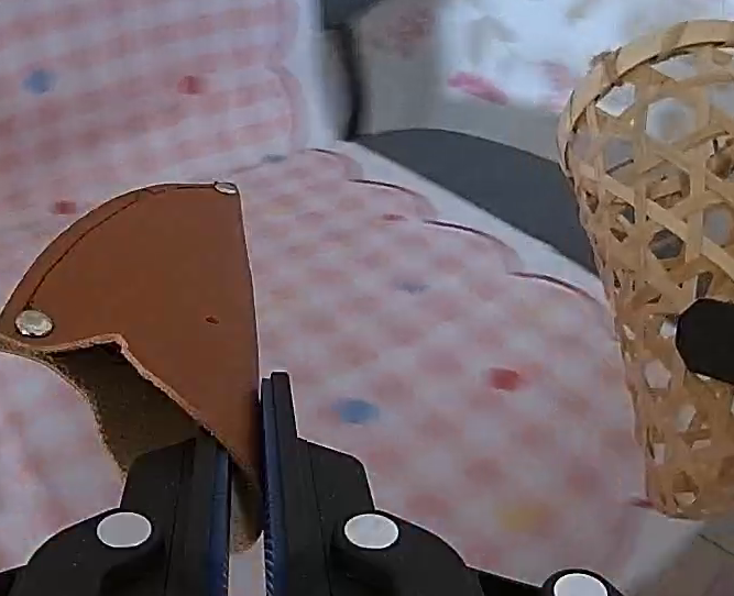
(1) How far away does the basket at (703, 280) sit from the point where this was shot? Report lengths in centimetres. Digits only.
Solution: 16.9
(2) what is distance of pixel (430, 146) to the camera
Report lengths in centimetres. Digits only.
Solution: 50.2
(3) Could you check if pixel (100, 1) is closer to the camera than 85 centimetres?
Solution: Yes.
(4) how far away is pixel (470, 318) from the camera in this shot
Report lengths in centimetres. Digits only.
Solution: 34.2
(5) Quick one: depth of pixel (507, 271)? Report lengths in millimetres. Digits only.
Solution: 375
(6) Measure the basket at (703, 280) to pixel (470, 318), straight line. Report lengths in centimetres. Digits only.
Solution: 17.8
